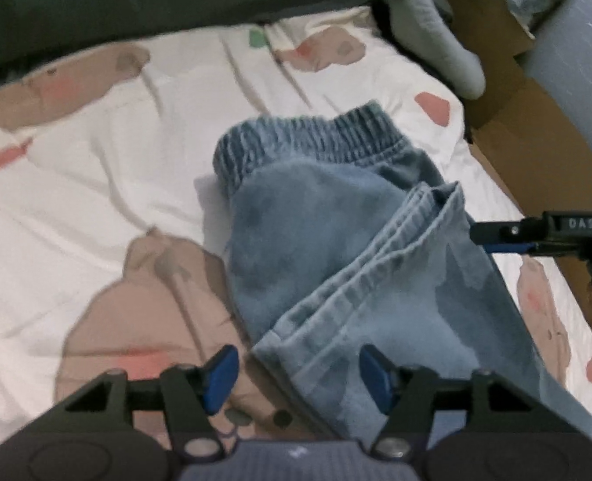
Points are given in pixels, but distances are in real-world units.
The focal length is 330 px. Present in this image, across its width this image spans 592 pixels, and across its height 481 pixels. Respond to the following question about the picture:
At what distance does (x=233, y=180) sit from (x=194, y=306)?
82mm

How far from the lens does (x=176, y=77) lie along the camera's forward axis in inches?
11.67

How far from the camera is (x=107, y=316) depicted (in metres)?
0.160

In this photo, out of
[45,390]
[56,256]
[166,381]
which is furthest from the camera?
[56,256]

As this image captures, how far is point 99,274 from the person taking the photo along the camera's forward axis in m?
0.173

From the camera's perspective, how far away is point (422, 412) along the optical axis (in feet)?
0.220

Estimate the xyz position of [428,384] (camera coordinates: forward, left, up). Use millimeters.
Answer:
(82, -39, -41)

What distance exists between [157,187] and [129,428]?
0.195 m

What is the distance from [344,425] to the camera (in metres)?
0.150

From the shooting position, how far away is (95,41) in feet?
0.934

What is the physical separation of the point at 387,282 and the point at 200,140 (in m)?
0.190

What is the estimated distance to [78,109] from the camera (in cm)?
23.0

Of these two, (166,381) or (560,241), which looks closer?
(166,381)

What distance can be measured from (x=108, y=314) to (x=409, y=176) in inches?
9.83

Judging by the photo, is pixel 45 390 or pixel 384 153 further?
pixel 384 153

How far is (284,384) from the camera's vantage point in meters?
0.168

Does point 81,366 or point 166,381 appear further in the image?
point 81,366

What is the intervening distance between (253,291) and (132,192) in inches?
4.57

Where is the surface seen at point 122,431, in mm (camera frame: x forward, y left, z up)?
(55, 39, -41)

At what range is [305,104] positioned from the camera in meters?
0.339

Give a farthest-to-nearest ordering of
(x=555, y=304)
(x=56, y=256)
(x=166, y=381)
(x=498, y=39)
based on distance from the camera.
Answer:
1. (x=498, y=39)
2. (x=555, y=304)
3. (x=56, y=256)
4. (x=166, y=381)

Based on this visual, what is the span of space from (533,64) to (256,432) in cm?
81.8

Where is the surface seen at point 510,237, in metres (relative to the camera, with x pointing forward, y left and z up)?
(0.209, -0.164, 0.007)
